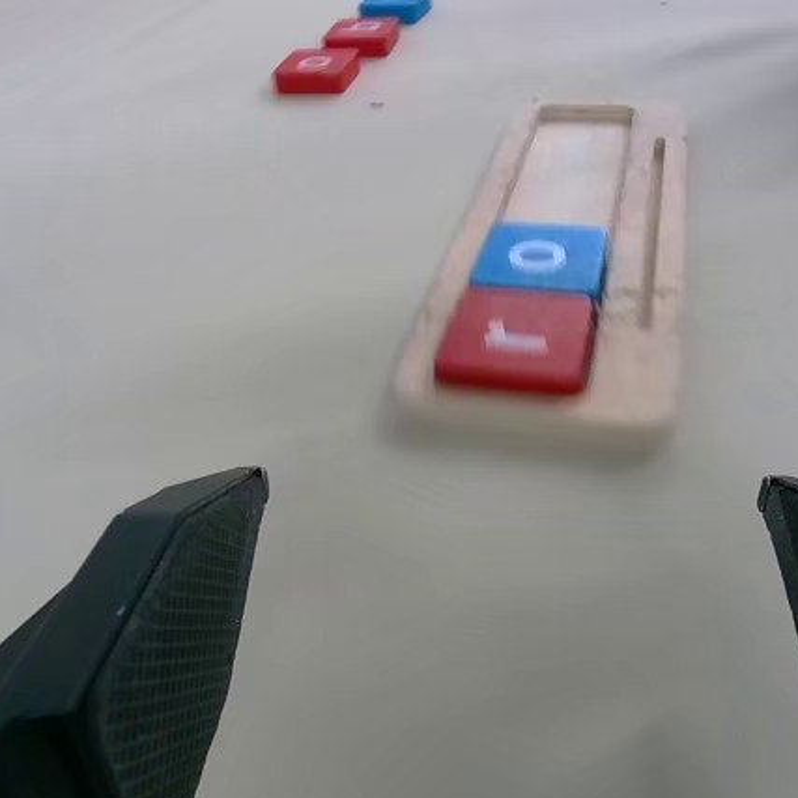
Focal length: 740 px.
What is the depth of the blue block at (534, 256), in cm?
17.3
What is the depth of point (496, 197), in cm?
20.4
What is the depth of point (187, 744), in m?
0.072
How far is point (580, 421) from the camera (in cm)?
13.7
